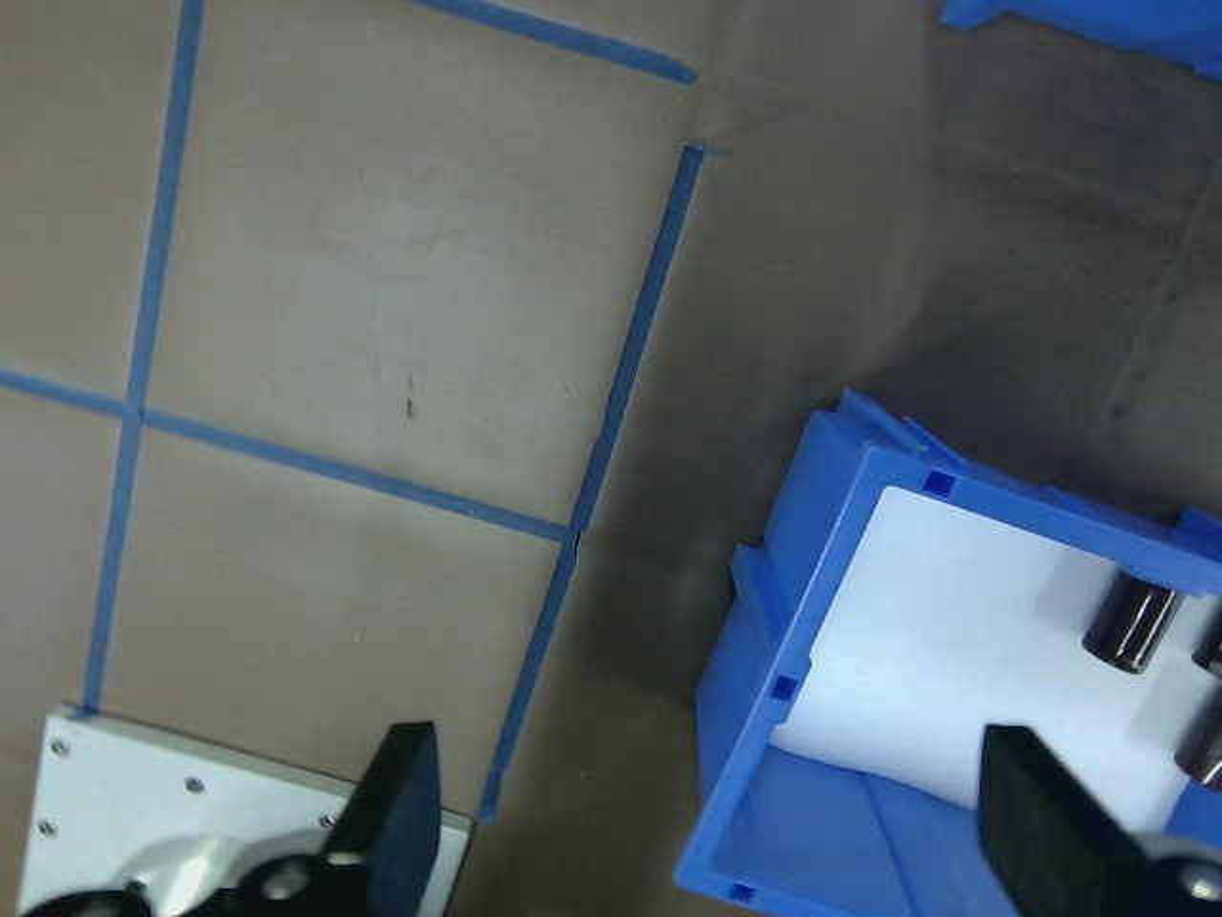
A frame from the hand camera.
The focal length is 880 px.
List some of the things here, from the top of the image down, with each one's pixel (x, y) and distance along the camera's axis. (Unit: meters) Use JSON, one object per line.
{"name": "black cylinder", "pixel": [1133, 619], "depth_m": 0.445}
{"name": "blue plastic bin", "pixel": [778, 831], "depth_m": 0.408}

